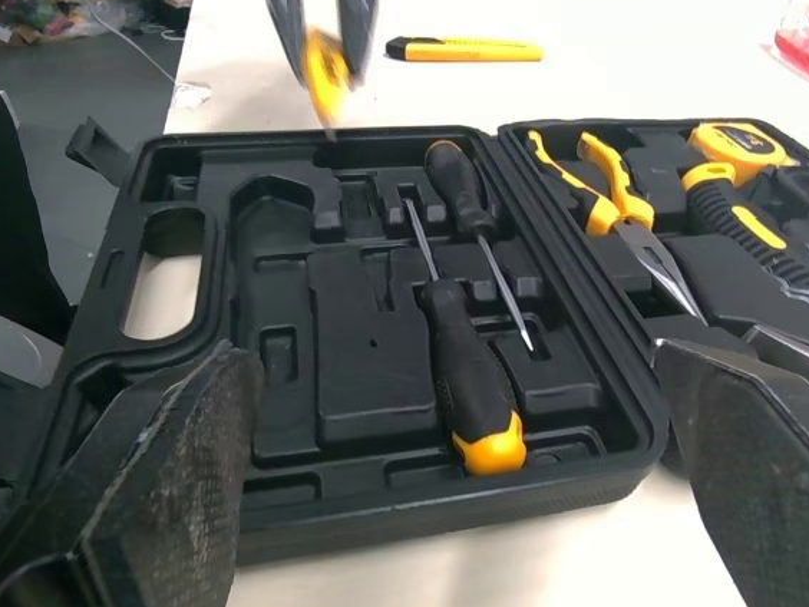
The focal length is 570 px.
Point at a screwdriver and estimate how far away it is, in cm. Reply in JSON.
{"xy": [453, 175], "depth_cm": 29.6}
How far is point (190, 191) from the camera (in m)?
0.301
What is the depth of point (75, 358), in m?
0.187
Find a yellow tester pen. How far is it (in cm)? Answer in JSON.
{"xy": [402, 48], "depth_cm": 49.1}
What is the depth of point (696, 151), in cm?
33.6
